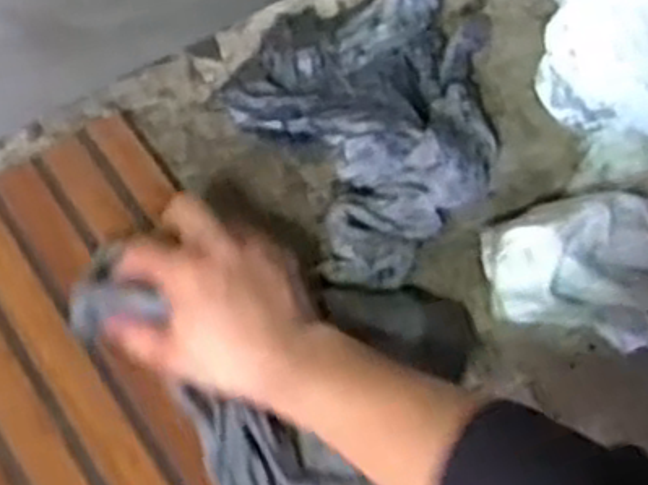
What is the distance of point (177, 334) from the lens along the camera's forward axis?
581 mm

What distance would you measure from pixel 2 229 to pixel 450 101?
27.7 cm

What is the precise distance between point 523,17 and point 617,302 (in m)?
0.258

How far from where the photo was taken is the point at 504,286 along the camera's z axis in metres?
0.603

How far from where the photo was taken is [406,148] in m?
0.640

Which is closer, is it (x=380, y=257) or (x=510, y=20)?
(x=380, y=257)

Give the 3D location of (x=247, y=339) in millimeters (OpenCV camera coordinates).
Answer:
(-37, 49, 564)

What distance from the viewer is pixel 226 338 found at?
0.568 metres

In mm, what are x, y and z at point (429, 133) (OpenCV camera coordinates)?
(62, -64, 632)

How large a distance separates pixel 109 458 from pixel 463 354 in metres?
0.198

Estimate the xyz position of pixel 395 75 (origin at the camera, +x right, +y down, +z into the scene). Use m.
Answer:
(0.045, -0.105, 0.671)

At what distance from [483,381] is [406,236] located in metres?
0.103

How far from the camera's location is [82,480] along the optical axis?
60.1 cm

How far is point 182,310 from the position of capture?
57.9cm

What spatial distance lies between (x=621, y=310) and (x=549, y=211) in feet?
0.240

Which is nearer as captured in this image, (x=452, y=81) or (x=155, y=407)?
(x=155, y=407)

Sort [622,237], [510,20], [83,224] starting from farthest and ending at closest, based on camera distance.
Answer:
[510,20], [83,224], [622,237]

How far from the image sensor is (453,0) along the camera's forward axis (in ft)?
2.532

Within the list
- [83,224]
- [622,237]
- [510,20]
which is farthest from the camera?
[510,20]

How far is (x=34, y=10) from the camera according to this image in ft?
6.368

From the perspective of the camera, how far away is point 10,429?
61.4 cm

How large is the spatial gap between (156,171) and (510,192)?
0.225m
